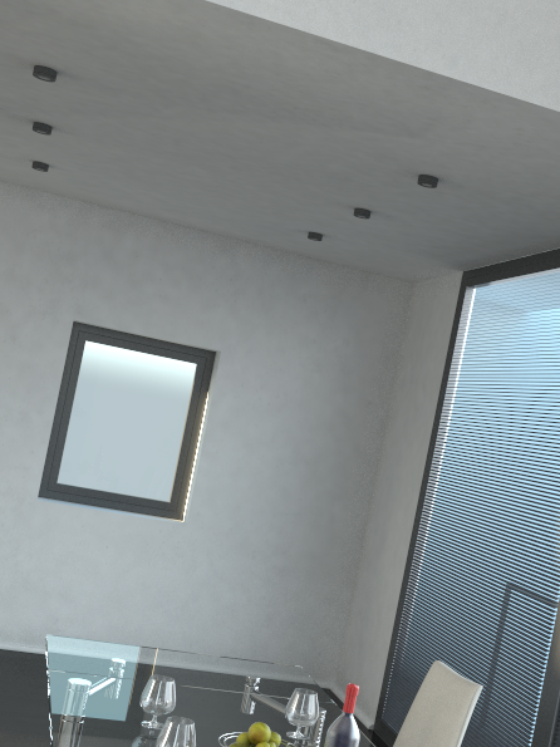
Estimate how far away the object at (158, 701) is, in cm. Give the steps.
Endpoints: (161, 674), (152, 729)
Real span ≈ 15.4 cm
Span in pixels = √((161 − 152)² + (729 − 674)²) = 56 px
Focal length ≈ 1110 px
Distance from the camera = focal length × real span / span in pixels = 1110 × 15.4 / 56 = 305.2 cm
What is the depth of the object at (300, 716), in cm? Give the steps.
Endpoints: (310, 688), (294, 737)
Real span ≈ 15.0 cm
Span in pixels = √((310 − 294)² + (737 − 688)²) = 52 px
Distance from the camera = focal length × real span / span in pixels = 1110 × 15.0 / 52 = 320.2 cm
